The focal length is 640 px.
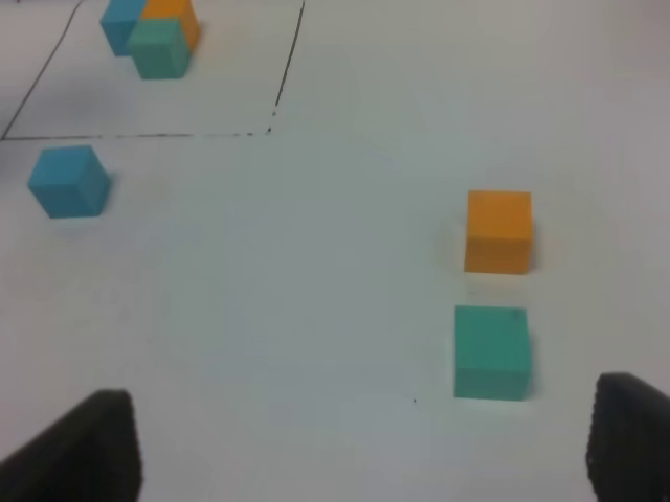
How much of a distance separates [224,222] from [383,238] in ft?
0.403

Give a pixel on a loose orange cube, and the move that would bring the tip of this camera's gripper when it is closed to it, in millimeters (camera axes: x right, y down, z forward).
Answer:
(498, 229), offset (101, -44, 288)

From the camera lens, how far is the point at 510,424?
1.203ft

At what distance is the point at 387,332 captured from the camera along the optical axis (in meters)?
0.412

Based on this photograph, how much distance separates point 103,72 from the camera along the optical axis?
2.049 ft

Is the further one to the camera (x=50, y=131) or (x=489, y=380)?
(x=50, y=131)

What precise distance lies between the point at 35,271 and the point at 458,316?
1.013 feet

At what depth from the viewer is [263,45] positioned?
63.0 cm

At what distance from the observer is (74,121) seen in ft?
1.902

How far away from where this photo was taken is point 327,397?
387 millimetres

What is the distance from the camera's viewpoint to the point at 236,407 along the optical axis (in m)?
0.388

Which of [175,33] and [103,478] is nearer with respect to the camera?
[103,478]

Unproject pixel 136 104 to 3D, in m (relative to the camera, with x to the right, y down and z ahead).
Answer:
(-0.184, -0.136, 0.588)

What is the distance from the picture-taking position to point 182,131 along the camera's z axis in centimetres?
55.9

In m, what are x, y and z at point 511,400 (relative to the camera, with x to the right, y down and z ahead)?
(0.101, 0.086, 0.374)

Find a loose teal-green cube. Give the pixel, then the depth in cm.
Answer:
[491,351], 35.8 cm

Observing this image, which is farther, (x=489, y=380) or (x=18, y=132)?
(x=18, y=132)

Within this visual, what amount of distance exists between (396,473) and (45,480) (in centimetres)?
29.2

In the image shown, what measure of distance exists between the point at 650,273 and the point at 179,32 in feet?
1.478

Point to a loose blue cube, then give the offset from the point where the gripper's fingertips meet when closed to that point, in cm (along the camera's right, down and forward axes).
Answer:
[69, 180], offset (-20.1, -8.3, 35.6)
